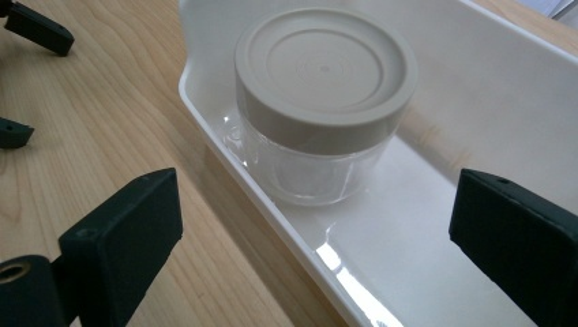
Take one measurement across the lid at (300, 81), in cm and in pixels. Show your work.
True size ~ 7.2 cm
Edges: (237, 81), (416, 81)
Size in the image = 416 - 237 = 179 px
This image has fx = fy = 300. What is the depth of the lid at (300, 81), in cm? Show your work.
Depth = focal length * true size / size in the image = 300 * 7.2 / 179 = 12.1 cm
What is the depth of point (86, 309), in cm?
6.0
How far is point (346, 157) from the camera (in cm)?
12.7
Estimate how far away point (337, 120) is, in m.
0.11
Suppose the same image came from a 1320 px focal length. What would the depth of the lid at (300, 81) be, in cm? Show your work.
Depth = focal length * true size / size in the image = 1320 * 7.2 / 179 = 53.1 cm
